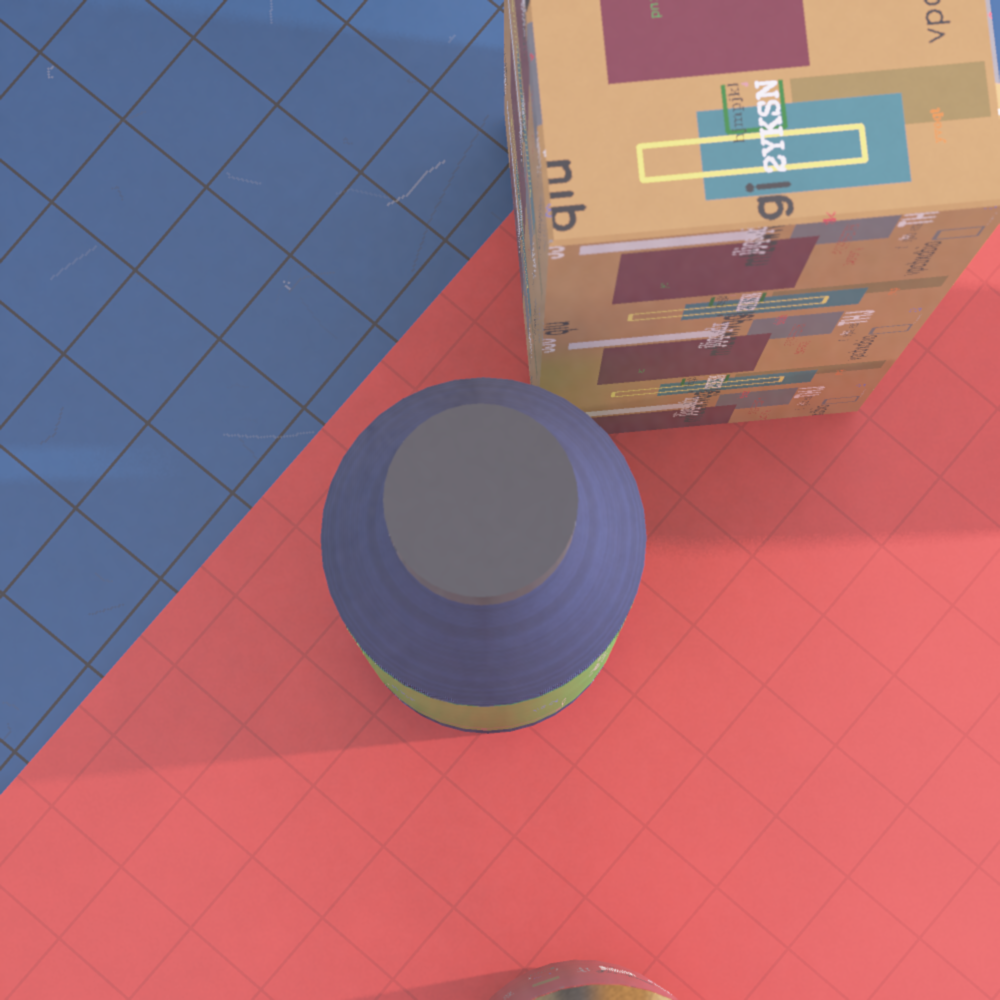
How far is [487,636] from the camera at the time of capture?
45.0cm

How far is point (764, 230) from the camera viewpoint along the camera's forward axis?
0.407 metres

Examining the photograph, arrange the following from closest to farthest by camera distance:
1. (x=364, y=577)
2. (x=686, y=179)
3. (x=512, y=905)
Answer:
(x=686, y=179) < (x=364, y=577) < (x=512, y=905)

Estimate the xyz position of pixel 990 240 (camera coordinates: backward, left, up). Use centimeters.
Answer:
(-59.2, -10.5, 5.6)

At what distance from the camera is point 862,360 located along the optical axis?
525 mm

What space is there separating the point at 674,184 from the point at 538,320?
0.287 feet

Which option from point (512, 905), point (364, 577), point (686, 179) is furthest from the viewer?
point (512, 905)

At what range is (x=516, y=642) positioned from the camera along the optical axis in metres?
0.454

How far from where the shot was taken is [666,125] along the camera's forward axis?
1.332ft

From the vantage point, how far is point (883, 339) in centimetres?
50.5

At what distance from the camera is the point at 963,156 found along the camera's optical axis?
40.5cm

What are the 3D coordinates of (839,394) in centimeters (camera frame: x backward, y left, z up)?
(-56.2, -6.9, 2.1)

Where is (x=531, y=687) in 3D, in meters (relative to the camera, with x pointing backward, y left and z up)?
(-0.467, -0.005, -0.032)

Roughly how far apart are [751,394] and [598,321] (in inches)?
3.75

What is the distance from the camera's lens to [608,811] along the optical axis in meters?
0.576

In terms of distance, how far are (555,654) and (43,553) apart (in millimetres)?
164

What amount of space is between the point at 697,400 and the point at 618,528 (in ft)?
0.319

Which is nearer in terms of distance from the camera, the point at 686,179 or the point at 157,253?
the point at 686,179

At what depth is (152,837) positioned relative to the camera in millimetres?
576

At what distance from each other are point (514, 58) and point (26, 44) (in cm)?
15.6

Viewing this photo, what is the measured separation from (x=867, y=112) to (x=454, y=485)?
84 millimetres
